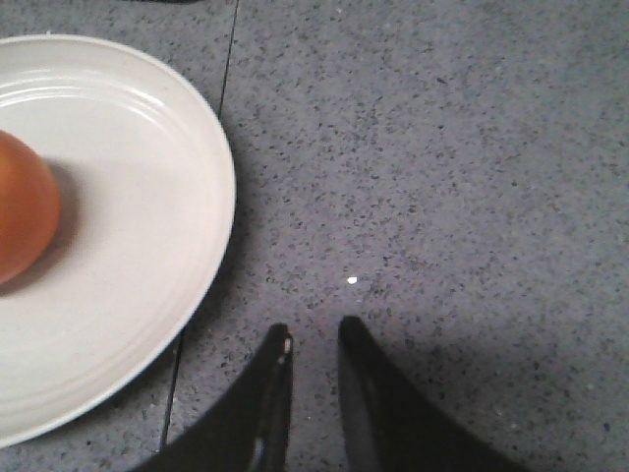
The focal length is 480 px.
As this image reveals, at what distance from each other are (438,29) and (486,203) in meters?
0.124

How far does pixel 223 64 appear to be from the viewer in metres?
0.284

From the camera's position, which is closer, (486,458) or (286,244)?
(486,458)

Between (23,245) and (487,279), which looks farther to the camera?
(487,279)

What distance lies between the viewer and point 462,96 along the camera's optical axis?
0.276 m

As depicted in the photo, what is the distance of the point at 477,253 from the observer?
0.761ft

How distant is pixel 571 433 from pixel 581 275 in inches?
2.79

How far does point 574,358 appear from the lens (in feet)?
0.690

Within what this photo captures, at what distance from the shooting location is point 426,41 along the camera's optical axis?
296 mm

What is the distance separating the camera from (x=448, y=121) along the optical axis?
0.879 ft

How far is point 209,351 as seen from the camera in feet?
0.684

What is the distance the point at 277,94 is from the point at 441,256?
0.127 m

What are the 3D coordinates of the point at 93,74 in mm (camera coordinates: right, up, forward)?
(-116, 80, 260)

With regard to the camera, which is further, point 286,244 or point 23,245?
point 286,244

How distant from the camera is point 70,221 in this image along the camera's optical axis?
234 mm

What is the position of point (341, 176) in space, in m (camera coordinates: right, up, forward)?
(0.016, 0.025, 0.250)

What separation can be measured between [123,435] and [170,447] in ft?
0.485

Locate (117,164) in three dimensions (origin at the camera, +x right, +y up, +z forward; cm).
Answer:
(-9.9, 3.0, 24.8)

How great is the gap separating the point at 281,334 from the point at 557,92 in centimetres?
24.9

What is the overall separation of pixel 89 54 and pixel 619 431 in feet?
0.991

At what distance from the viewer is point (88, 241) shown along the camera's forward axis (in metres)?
0.229

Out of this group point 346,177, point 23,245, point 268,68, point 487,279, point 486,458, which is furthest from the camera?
point 268,68

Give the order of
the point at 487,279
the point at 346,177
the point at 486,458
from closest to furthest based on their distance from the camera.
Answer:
the point at 486,458, the point at 487,279, the point at 346,177
